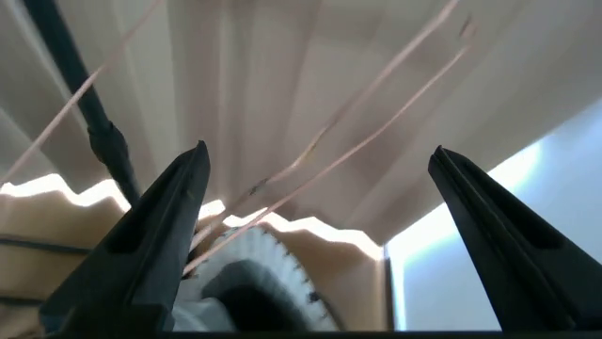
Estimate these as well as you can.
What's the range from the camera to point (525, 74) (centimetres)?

57.5 centimeters

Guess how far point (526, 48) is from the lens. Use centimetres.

53.6 centimeters

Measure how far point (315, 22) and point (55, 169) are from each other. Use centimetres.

85.7 centimeters

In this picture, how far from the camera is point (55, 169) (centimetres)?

87.5 centimeters

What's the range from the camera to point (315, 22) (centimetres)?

52.9 centimeters

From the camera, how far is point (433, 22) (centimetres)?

51.5 centimeters

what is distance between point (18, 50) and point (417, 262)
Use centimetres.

111.4 centimeters

